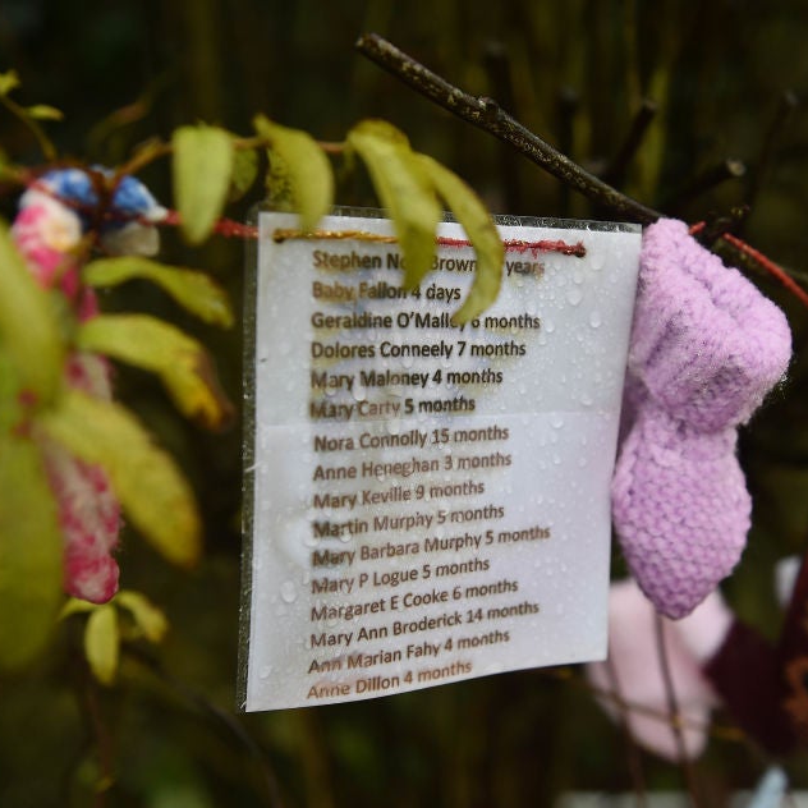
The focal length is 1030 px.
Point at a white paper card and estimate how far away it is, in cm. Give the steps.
Position in the image: (431, 459)
Endpoints: (365, 696), (503, 220)
Size in pixels = √((503 - 365)² + (696 - 220)²) = 496 px
Actual size ≈ 12.7 cm
Distance = focal length × actual size / size in pixels = 1030 × 12.7 / 496 = 26.4 cm
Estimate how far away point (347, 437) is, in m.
0.252
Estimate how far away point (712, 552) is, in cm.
29.2
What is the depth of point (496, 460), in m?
0.274
